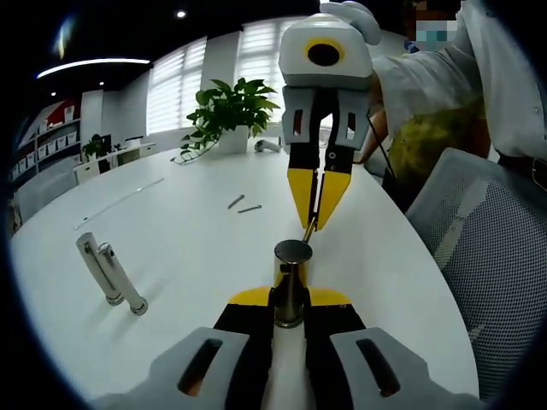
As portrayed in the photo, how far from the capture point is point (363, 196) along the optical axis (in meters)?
0.347

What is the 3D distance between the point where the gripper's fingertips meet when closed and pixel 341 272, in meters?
0.066

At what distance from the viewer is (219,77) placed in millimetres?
2074

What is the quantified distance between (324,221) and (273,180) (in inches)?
11.22

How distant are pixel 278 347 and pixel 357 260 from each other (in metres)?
0.120

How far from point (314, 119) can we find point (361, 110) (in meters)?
0.043

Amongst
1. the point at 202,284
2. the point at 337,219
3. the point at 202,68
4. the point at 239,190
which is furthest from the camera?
the point at 202,68

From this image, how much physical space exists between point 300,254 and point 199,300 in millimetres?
96

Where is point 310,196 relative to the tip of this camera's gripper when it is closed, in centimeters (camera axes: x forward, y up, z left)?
(2.0, 6.8, -1.5)

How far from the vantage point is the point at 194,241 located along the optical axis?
0.187 m

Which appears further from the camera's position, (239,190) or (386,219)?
(239,190)

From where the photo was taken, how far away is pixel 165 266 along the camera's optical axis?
144 millimetres

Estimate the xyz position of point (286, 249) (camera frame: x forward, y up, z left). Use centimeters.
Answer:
(9.2, -2.2, 0.0)

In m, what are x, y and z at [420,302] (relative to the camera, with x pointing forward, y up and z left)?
(0.113, -0.087, -0.123)

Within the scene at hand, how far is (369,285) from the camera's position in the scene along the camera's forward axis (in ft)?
0.463

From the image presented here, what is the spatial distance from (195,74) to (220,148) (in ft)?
9.172

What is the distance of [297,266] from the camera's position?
0.274 feet

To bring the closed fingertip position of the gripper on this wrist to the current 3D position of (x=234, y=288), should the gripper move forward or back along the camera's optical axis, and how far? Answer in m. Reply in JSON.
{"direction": "forward", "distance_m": 0.020}

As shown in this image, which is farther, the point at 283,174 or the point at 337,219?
the point at 283,174

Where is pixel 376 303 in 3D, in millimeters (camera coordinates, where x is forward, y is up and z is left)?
(122, -80, -76)

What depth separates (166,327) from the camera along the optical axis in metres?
0.088

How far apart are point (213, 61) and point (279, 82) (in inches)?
49.44

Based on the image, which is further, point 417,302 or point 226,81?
point 226,81

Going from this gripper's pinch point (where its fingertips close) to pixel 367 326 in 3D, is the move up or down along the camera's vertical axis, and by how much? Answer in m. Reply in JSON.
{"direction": "down", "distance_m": 0.030}

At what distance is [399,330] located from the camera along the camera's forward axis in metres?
0.094

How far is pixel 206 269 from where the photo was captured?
151mm

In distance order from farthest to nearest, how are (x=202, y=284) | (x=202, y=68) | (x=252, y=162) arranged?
(x=202, y=68) → (x=252, y=162) → (x=202, y=284)
